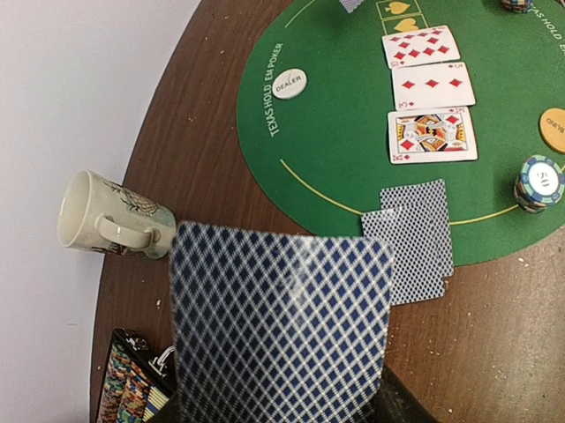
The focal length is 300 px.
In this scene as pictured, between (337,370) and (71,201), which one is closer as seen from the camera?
(337,370)

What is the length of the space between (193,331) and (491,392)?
0.253 meters

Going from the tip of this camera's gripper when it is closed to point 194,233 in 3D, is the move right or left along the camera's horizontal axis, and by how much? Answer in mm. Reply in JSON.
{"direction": "left", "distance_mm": 24}

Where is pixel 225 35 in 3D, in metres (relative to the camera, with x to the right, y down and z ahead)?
(-0.118, -0.332, 0.456)

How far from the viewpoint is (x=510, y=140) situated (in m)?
0.221

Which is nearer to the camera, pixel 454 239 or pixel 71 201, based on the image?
pixel 454 239

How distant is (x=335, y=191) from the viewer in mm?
289

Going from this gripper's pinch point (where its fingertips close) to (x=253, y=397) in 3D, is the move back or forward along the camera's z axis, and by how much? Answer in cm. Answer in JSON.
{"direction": "back", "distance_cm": 2.7}

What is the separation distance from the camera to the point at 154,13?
472 mm

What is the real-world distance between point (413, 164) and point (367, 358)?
23.1 cm

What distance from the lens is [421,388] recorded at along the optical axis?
0.210m

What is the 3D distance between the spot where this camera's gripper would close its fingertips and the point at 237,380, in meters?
0.033

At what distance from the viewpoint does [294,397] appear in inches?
2.66

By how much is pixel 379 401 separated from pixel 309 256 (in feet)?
0.150

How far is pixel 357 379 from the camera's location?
0.069m

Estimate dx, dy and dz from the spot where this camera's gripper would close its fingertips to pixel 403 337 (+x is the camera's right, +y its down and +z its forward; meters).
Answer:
(0.096, 0.048, 0.136)

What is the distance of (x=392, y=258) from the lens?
2.88 inches

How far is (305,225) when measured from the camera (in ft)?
0.965

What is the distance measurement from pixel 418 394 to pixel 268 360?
0.707ft

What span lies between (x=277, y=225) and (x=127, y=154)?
35.9 cm

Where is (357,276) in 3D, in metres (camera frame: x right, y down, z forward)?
(0.016, 0.014, 0.072)

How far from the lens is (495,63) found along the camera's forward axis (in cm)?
24.0

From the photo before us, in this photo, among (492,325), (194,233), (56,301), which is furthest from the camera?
(56,301)

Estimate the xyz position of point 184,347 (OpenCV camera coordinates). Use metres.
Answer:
(-0.026, 0.032, 0.066)

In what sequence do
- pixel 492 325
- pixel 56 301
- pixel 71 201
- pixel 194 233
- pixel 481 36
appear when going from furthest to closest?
pixel 56 301
pixel 71 201
pixel 481 36
pixel 492 325
pixel 194 233

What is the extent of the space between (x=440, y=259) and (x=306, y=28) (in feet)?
1.170

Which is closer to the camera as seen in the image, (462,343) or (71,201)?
(462,343)
